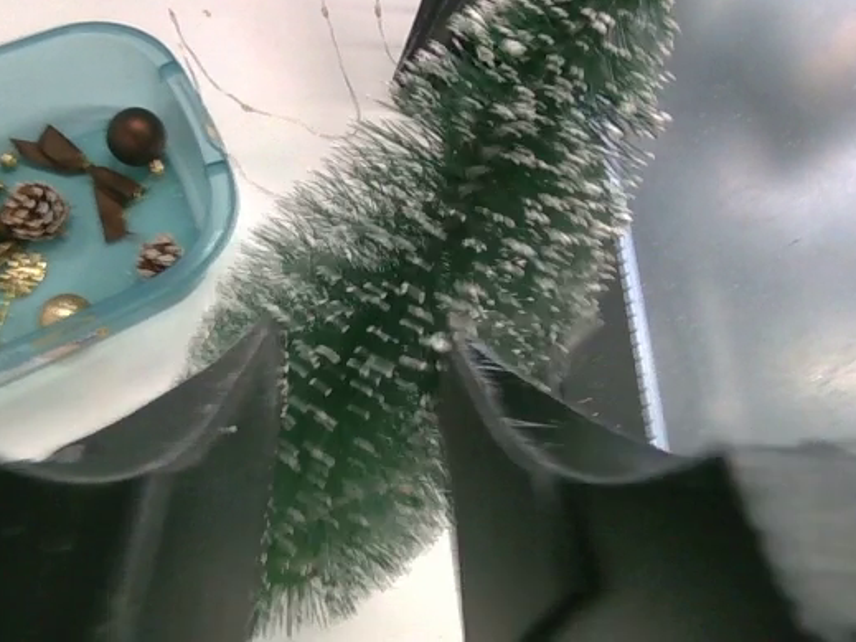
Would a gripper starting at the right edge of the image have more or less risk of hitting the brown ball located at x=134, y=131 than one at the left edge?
Less.
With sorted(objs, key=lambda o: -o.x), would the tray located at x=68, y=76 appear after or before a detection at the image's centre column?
After.
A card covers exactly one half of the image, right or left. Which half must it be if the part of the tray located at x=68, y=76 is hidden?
Left.
